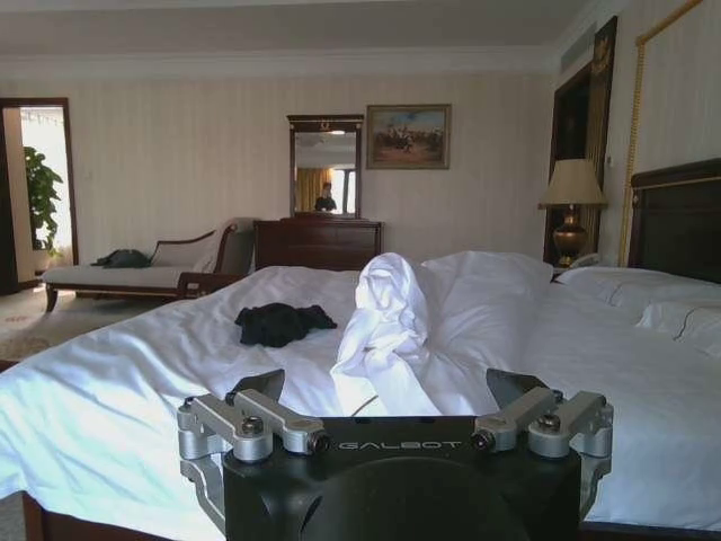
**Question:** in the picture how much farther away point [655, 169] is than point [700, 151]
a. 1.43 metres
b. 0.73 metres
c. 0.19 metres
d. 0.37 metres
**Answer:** d

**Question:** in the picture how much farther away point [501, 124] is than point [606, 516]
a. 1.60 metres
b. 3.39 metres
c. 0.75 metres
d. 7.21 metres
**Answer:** b

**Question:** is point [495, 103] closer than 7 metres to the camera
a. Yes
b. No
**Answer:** a

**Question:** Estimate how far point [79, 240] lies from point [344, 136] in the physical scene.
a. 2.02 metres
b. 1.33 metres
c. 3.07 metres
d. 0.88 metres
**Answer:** c

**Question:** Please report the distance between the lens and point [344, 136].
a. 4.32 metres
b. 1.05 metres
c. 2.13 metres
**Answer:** a

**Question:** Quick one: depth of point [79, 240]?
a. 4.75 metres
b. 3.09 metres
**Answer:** a

